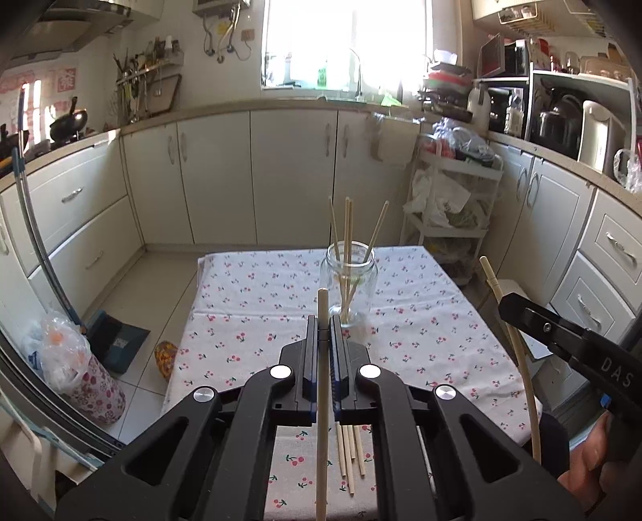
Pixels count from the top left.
### What's the camera depth reading for pixel x=450, y=176? No need to be exact.
85 centimetres

### What's the camera depth reading for pixel x=165, y=208? No need to be exact.
112 centimetres

### What's the camera depth reading for pixel x=395, y=388? No need to be exact.
7 centimetres

### What's the camera depth reading for pixel x=326, y=449? No need to be exact.
10 centimetres

### What's the camera depth reading for pixel x=252, y=139? No need to be exact.
95 centimetres

